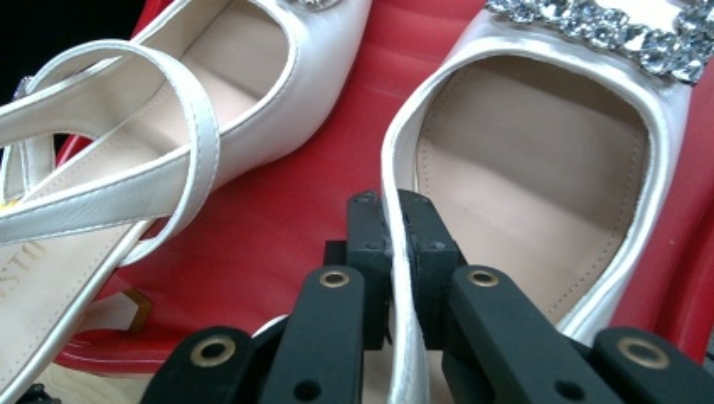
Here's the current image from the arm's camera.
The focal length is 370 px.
Q: Say which is nearer to the lens: the spot at pixel (145, 308) or the white shoe at (541, 177).
A: the white shoe at (541, 177)
Q: Say which is nearer to the lens: the red shelf at (322, 177) or the spot at pixel (346, 271).
A: the spot at pixel (346, 271)
Q: Say which is nearer to the lens: the spot at pixel (588, 169) or the spot at pixel (110, 344).
A: the spot at pixel (588, 169)
Q: Say which is nearer to the lens: the spot at pixel (676, 199) or the spot at pixel (558, 41).
A: the spot at pixel (558, 41)
Q: What is the distance between the camera and the spot at pixel (411, 243)? Give it in m.
A: about 0.086 metres
